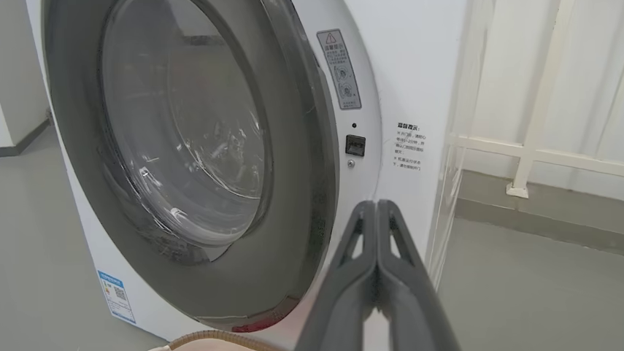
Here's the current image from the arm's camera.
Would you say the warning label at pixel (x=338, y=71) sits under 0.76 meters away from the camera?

yes

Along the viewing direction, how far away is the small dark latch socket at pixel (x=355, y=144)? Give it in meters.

0.38 meters

